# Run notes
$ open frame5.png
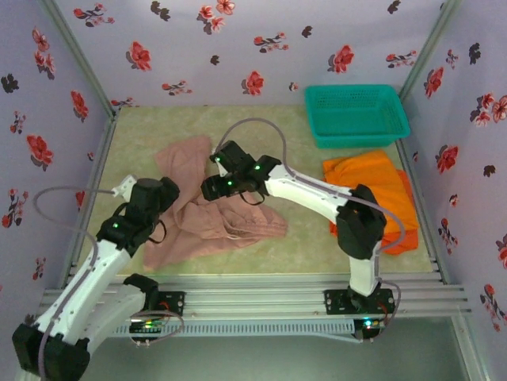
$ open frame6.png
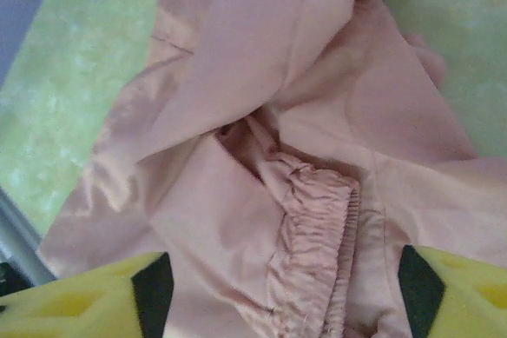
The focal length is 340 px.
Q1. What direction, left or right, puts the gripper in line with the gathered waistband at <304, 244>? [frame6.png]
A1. Right.

